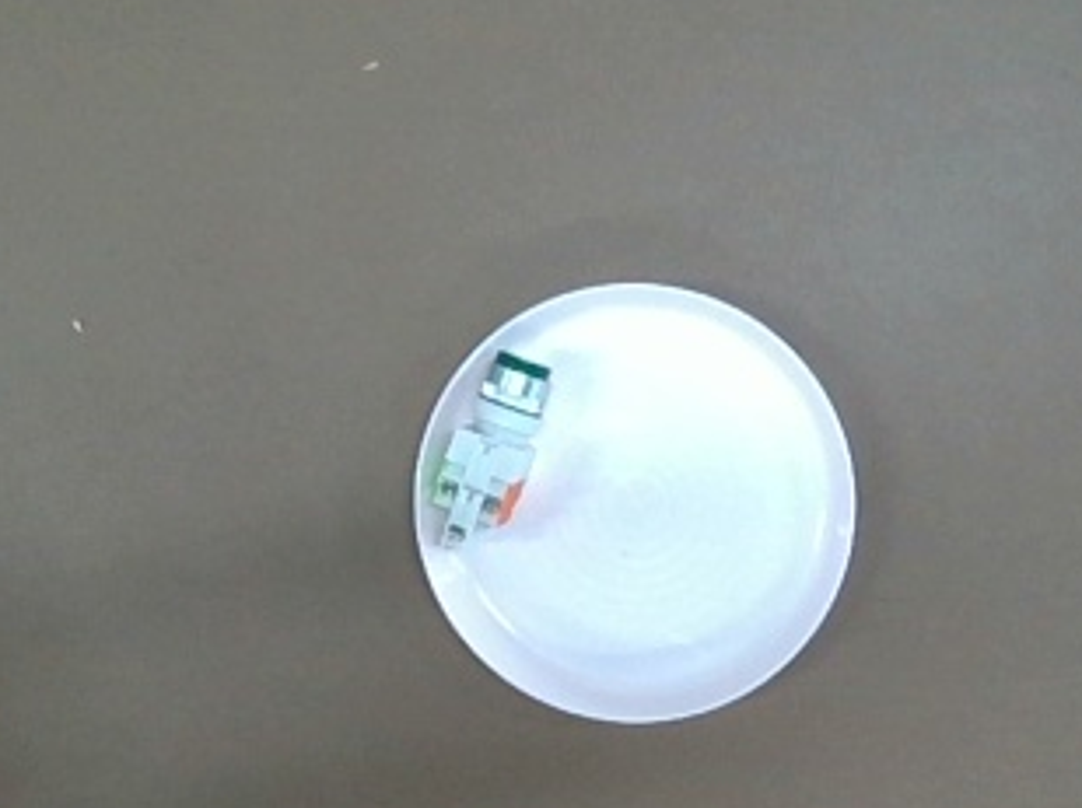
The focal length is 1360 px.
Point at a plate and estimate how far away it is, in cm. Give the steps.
Location: (670, 554)
Edge pixels: (633, 285), (633, 722)
Span in the image = 722 - 285 = 437 px
True span: about 18.5 cm
Depth = focal length * true span / span in the image = 1360 * 18.5 / 437 = 57.6 cm
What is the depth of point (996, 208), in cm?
55.9
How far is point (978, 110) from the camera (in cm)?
55.3
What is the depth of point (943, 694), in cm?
59.3
